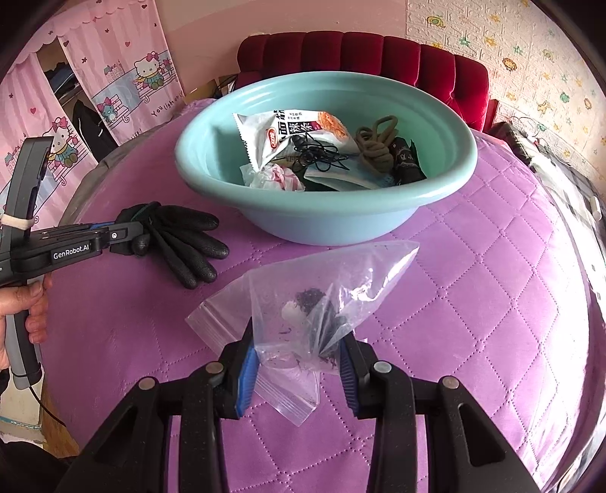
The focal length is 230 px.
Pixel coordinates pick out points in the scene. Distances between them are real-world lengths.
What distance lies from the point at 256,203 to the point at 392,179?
0.561 feet

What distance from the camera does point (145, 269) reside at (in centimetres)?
21.7

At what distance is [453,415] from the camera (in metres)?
0.048

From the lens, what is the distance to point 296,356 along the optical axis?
116mm

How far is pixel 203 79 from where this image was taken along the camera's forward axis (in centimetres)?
107.1

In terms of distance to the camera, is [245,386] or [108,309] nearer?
[245,386]

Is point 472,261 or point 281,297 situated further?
point 472,261

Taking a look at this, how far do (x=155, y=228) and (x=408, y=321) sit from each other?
0.816ft

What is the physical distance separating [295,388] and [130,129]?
142.7 cm

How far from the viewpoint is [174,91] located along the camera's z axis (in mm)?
1063

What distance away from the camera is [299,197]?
0.349 feet

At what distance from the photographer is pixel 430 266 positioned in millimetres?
181

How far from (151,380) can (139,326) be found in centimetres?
16.1

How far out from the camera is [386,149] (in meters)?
0.202

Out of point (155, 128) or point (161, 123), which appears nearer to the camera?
point (155, 128)

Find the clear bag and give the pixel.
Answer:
(303, 303)

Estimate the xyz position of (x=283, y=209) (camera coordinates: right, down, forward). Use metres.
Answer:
(-0.007, -0.025, 0.108)

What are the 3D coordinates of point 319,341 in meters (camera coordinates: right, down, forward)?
(0.010, 0.039, 0.111)
